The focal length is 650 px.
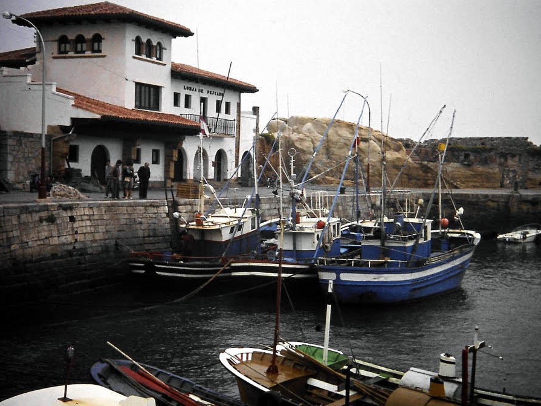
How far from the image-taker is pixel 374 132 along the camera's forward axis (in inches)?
2443

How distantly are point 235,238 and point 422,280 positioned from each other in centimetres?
761

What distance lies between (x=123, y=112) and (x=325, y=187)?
66.7 feet

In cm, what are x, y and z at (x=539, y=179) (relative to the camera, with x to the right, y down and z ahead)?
(2451, -215, 5913)

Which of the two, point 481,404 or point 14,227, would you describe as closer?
point 481,404

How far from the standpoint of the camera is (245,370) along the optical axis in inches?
483

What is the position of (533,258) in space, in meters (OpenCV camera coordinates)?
(14.95, 3.13, 36.89)

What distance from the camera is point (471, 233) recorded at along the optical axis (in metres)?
31.6

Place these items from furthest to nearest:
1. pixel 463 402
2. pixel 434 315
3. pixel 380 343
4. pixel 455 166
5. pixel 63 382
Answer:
pixel 455 166 → pixel 434 315 → pixel 380 343 → pixel 63 382 → pixel 463 402

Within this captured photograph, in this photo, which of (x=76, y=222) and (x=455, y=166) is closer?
(x=76, y=222)

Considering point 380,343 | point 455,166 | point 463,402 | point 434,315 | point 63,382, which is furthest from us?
point 455,166

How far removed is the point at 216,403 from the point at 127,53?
28601mm

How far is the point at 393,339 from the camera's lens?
19457mm

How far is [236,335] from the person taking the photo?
19214 millimetres

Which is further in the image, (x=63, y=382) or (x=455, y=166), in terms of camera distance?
(x=455, y=166)

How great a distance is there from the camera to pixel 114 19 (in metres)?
36.2

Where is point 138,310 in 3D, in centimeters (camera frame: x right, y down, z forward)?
(-440, 356, 2149)

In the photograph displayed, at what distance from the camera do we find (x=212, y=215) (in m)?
27.3

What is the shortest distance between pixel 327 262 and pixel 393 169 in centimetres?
3529

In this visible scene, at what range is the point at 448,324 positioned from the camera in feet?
70.4

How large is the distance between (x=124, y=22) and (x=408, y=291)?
22682 mm

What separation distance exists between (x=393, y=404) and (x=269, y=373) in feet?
8.57

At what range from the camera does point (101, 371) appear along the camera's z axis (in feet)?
41.2
